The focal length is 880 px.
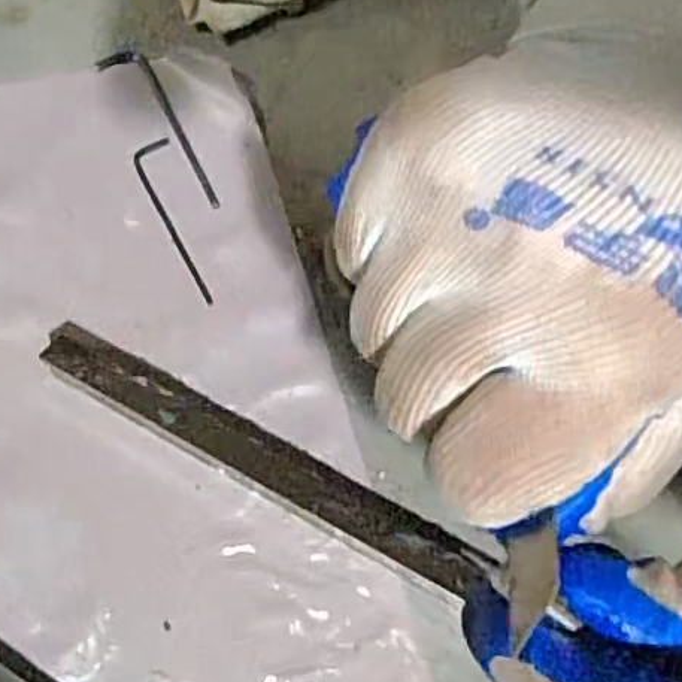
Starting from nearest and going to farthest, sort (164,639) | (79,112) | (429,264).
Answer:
(429,264) → (164,639) → (79,112)

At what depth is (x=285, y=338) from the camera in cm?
53.1

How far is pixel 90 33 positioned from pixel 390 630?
0.413 metres

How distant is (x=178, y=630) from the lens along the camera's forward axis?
481 mm

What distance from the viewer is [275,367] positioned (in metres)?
0.526

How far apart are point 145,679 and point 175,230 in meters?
0.264

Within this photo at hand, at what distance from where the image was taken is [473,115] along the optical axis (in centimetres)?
20.3

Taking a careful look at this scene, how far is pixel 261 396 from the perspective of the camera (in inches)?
20.44

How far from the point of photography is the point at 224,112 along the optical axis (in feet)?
1.813

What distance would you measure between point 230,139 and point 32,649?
0.325 m

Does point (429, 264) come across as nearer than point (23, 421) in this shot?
Yes

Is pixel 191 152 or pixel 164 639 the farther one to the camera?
pixel 191 152

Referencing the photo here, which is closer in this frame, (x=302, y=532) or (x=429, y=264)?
(x=429, y=264)

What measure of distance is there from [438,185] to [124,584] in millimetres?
362

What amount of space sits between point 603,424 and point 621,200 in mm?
45

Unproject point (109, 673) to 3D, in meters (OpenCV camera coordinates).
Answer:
(-0.127, 0.182, 0.466)

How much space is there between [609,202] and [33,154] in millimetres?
433

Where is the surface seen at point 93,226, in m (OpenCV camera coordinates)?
(-0.155, -0.072, 0.531)

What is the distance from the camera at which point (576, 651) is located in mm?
198

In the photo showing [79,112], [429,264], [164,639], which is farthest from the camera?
[79,112]

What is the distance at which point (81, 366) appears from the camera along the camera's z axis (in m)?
0.465

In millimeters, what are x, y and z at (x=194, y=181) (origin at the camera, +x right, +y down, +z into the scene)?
(-93, -100, 544)

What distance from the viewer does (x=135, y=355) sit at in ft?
1.700
